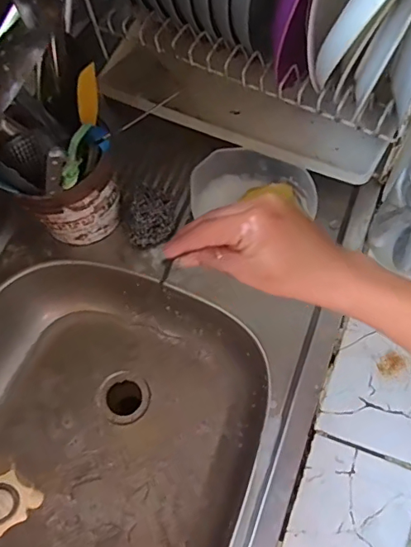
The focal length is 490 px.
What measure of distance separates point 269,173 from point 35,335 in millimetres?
383

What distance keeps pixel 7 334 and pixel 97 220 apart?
0.199 m

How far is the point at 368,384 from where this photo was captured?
0.536 m

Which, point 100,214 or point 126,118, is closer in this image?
point 100,214

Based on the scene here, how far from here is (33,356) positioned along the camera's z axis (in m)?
0.679

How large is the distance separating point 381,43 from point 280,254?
311 mm

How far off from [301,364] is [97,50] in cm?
51.8

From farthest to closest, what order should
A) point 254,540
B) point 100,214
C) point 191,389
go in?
point 191,389, point 100,214, point 254,540

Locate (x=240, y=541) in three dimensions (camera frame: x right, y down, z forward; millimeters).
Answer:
(35, 272, 487)

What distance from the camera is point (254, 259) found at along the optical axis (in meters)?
0.352

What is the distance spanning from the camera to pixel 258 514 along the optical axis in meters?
0.493

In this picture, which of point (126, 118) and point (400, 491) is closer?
point (400, 491)

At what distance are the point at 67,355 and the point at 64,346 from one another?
0.013 m

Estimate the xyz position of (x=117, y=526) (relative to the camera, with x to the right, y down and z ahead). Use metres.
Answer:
(-0.107, 0.312, 0.600)

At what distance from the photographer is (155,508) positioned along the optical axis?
1.988 feet

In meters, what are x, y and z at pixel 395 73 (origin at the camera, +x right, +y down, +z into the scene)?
(0.212, -0.223, 0.544)

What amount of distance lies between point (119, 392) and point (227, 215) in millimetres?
385

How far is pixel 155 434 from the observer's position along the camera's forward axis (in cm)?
64.3

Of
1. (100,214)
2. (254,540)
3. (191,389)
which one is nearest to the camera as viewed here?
(254,540)

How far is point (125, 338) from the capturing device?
0.683m

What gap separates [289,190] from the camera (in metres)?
0.617

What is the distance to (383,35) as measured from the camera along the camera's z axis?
507 millimetres

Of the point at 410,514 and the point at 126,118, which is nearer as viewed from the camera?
the point at 410,514
